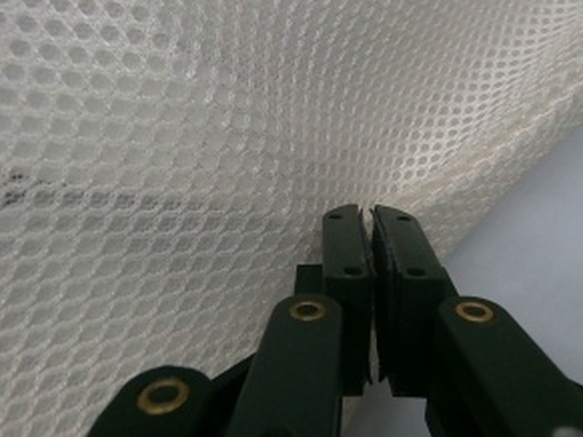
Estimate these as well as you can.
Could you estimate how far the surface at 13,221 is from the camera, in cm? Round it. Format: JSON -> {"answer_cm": 9}
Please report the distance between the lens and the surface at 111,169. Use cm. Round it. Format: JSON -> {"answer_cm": 9}
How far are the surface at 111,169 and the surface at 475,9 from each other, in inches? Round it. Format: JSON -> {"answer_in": 6}
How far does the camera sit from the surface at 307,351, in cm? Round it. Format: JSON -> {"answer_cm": 7}
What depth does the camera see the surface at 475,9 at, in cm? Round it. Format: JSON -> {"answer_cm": 17}
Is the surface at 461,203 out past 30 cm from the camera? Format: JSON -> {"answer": false}
